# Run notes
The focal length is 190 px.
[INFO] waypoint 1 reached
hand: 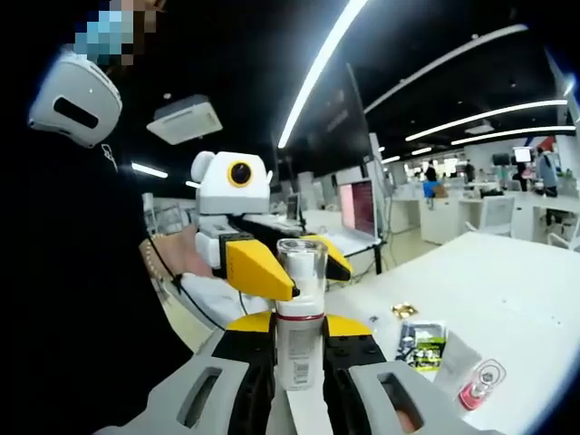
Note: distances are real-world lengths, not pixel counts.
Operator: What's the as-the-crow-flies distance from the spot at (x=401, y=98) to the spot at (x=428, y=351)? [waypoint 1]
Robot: 398 cm
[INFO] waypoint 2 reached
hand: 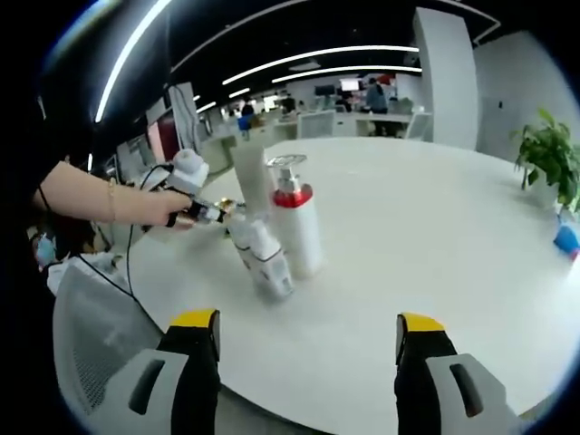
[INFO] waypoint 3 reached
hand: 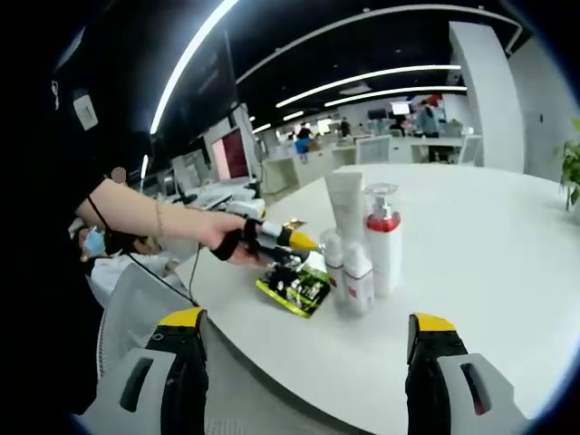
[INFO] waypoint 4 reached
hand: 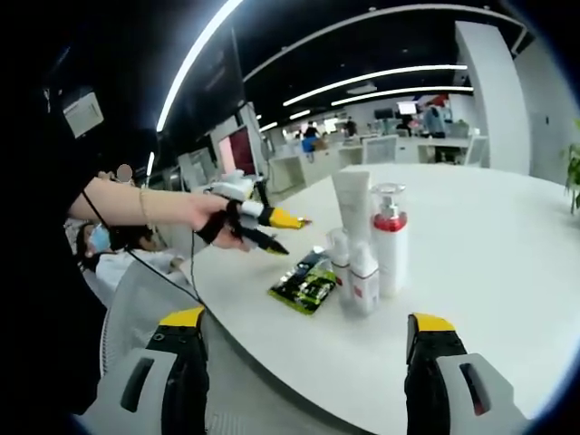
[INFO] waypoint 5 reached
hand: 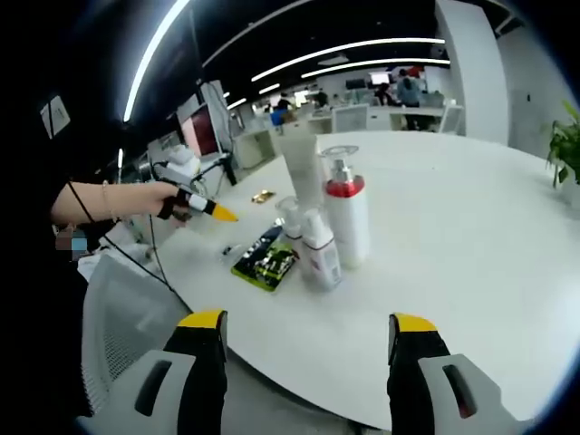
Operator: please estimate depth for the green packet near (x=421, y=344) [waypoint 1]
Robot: 30 cm
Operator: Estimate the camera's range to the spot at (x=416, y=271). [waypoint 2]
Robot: 24 cm
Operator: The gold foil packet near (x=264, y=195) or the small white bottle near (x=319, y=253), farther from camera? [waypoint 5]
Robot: The gold foil packet
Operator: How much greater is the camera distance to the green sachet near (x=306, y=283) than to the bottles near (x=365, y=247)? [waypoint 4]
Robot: 13 cm
